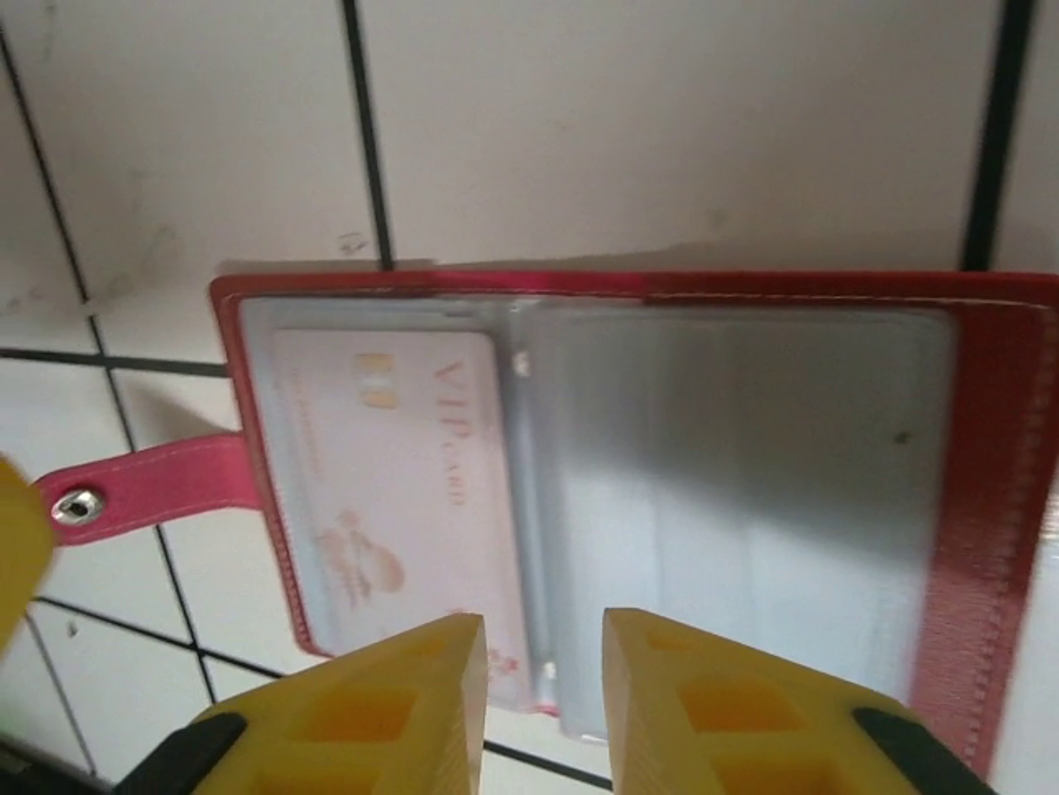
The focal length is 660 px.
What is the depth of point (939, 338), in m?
0.09
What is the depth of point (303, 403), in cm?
14.4
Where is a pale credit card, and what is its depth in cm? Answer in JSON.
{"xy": [394, 423], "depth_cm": 13.5}
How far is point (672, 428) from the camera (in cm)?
11.0
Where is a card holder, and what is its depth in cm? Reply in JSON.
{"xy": [796, 464], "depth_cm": 10.3}
